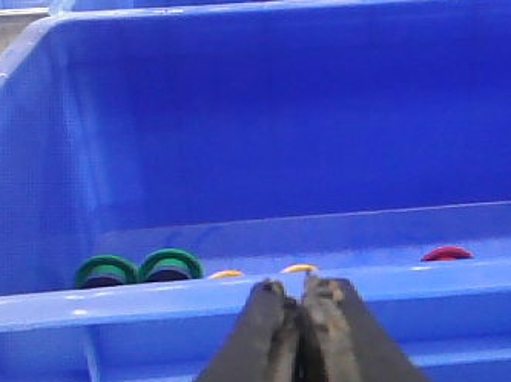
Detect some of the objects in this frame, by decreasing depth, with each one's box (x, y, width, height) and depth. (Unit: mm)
- green round object: [140, 249, 63, 32], 455 mm
- red round object: [422, 245, 51, 17], 450 mm
- green round object: [75, 255, 63, 33], 449 mm

